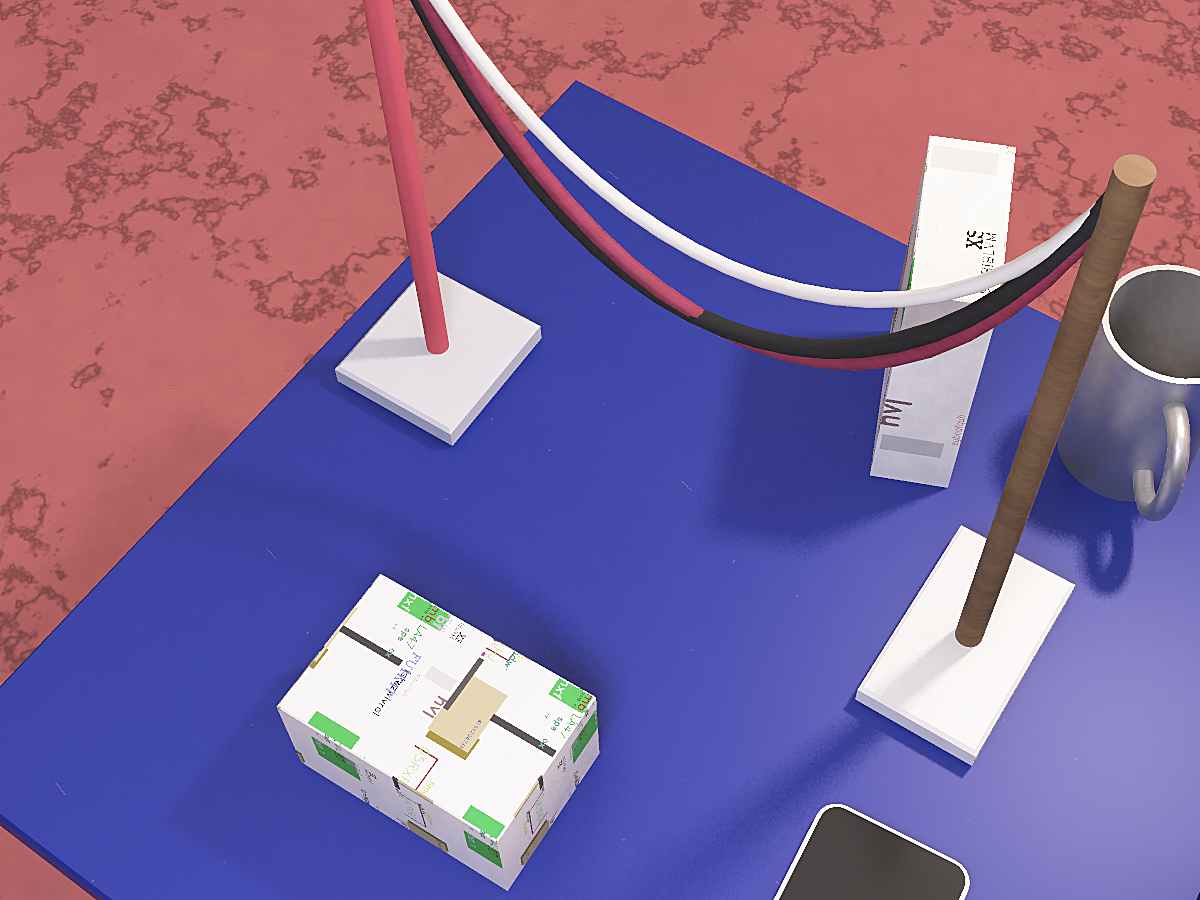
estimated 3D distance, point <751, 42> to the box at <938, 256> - 1.177 m
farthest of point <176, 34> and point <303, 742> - point <176, 34>
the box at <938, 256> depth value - 0.768 m
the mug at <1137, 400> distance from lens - 0.808 m
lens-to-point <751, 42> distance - 1.888 m
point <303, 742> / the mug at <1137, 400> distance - 0.416 m
